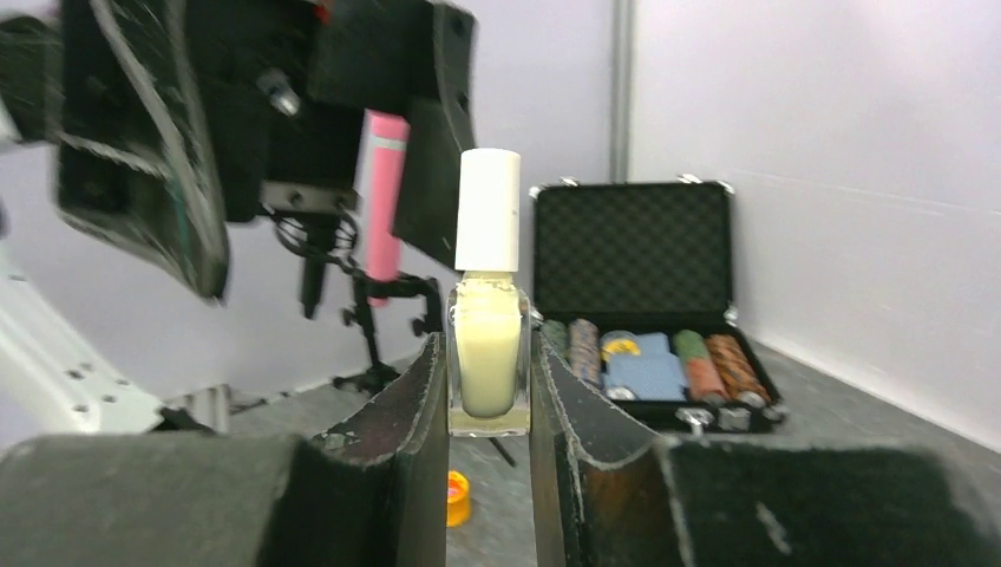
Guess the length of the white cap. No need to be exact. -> 3 centimetres
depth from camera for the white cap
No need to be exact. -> 12 centimetres
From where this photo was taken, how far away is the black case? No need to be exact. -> 78 centimetres
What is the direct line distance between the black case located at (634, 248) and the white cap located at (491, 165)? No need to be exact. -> 69 centimetres
